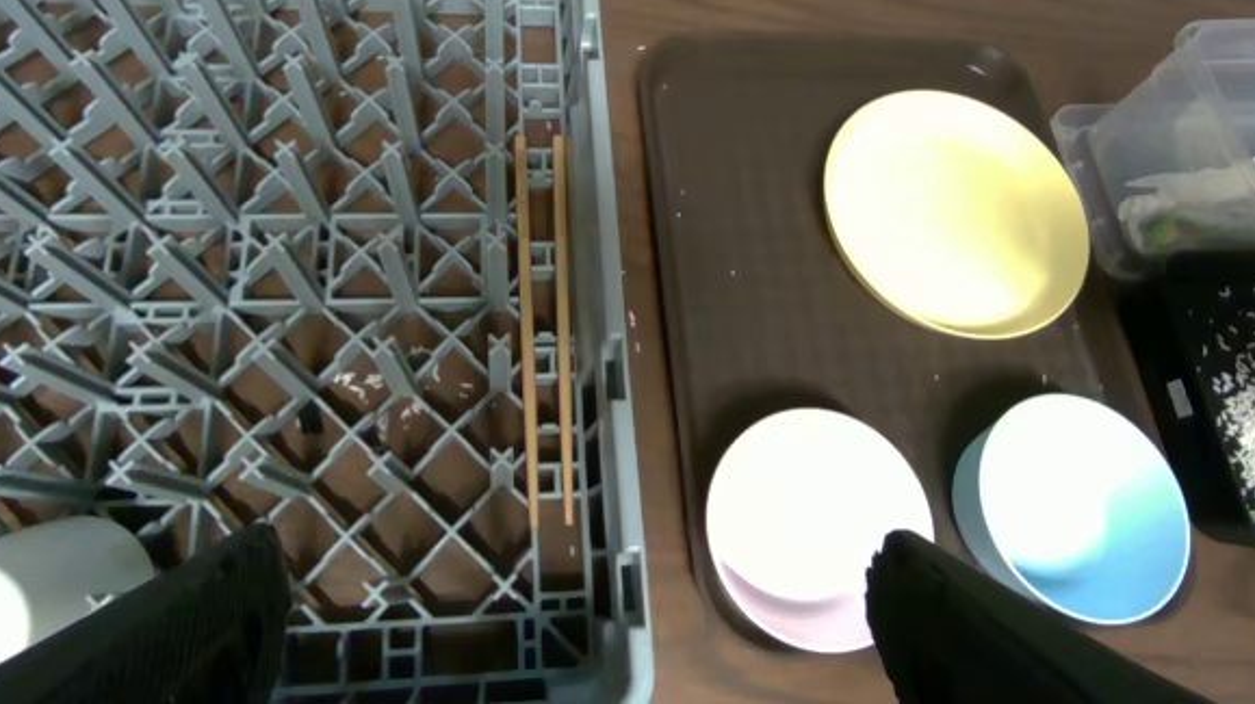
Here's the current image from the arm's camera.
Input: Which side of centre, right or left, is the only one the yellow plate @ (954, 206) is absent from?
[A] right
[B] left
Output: [B]
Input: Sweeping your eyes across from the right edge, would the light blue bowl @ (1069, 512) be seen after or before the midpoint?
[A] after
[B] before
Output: [B]
